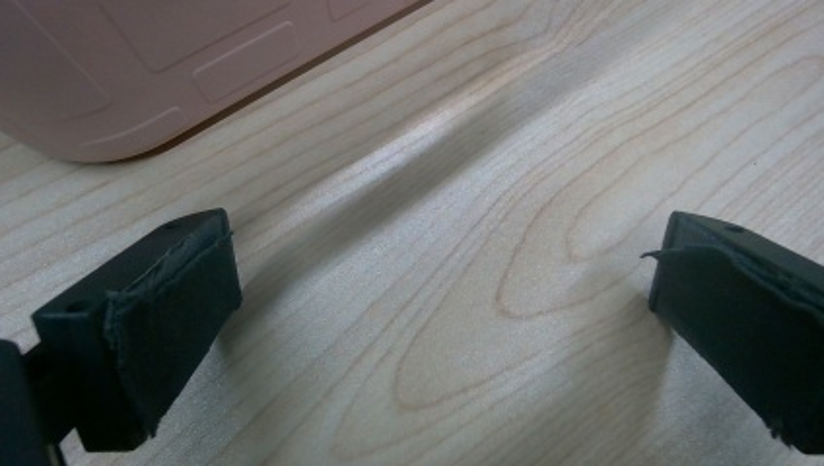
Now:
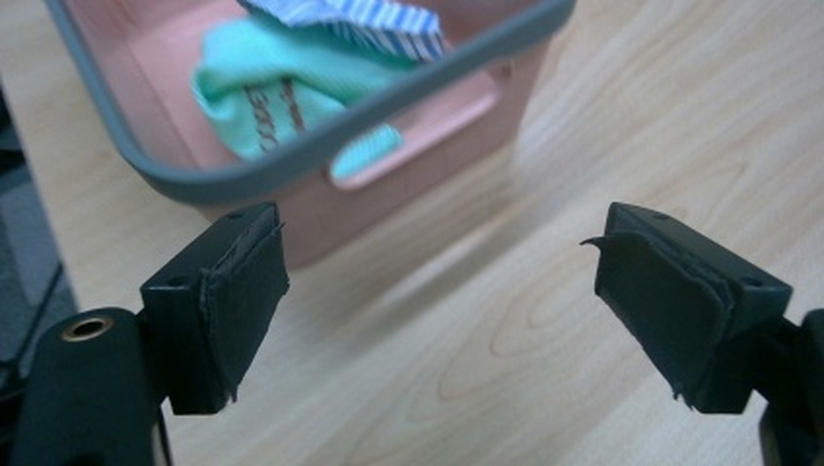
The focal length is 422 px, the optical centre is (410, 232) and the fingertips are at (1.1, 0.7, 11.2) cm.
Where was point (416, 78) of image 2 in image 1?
out of view
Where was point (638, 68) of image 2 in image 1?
out of view
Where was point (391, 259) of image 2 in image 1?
[307, 144]
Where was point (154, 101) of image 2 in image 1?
out of view
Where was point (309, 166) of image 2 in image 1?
out of view
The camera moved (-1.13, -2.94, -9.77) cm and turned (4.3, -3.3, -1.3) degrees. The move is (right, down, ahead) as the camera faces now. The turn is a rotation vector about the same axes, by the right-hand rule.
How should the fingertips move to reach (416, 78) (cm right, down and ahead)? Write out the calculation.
Same point in image 1: out of view, so can't triangulate
Depth ≈ 14.5 cm
Right of the camera = (x - centre x) × depth / focal length = (416 - 410) × 14.5 / 422 = 0.2 cm
Down from the camera = (y - centre y) × depth / focal length = (78 - 232) × 14.5 / 422 = -5.3 cm
Offset = (right, down, depth) - fingertips = (0.2, -5.3, 14.5) - (1.1, 0.7, 11.2) = (-0.9, -6.0, 3.3) cm
Between the fingers? no
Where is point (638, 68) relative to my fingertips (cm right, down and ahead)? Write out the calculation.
Same point in image 1: out of view, so can't triangulate
Depth ≈ 26.2 cm
Right of the camera ≈ 14.3 cm
Down from the camera ≈ -10.3 cm
Offset = (right, down, depth) - fingertips = (14.3, -10.3, 26.2) - (1.1, 0.7, 11.2) = (13.2, -11.0, 15.0) cm
Between the fingers? no
